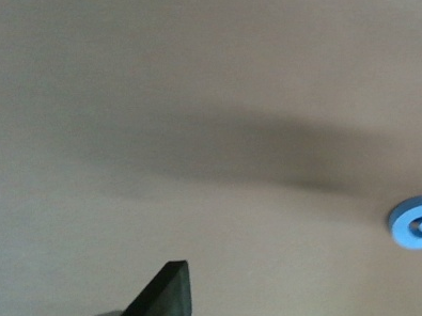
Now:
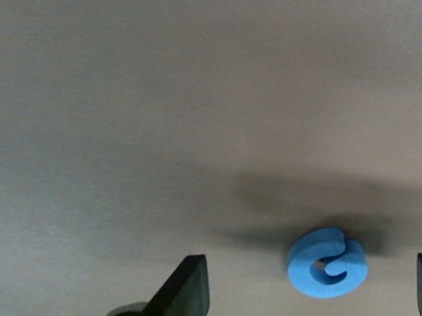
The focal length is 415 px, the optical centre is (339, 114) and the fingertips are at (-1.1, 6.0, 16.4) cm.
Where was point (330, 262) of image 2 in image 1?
out of view
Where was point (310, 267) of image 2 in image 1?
[408, 225]
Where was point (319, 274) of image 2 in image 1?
[414, 230]
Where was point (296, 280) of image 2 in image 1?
[397, 235]
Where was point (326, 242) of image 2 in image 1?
out of view
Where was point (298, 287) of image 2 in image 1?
[398, 241]
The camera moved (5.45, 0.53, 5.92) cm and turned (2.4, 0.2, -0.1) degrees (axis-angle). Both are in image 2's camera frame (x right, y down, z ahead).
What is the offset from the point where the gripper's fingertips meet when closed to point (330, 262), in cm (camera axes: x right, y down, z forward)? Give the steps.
Match in image 1: out of view, so can't triangulate
Depth by eye ≈ 16.5 cm
Right of the camera = (x - centre x) × depth / focal length = (330 - 339) × 16.5 / 415 = -0.4 cm
Down from the camera = (y - centre y) × depth / focal length = (262 - 114) × 16.5 / 415 = 5.9 cm
Offset = (right, down, depth) - fingertips = (-0.4, 5.9, 16.5) - (-1.1, 6.0, 16.4) = (0.7, -0.1, 0.1) cm
Would the fingertips close on that exact spot? yes
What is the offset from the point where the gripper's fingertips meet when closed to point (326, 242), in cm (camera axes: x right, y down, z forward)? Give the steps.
Match in image 1: out of view, so can't triangulate
Depth by eye ≈ 16.1 cm
Right of the camera = (x - centre x) × depth / focal length = (326 - 339) × 16.1 / 415 = -0.5 cm
Down from the camera = (y - centre y) × depth / focal length = (242 - 114) × 16.1 / 415 = 5.0 cm
Offset = (right, down, depth) - fingertips = (-0.5, 5.0, 16.1) - (-1.1, 6.0, 16.4) = (0.6, -1.0, -0.3) cm
Would the fingertips close on that exact spot? maybe
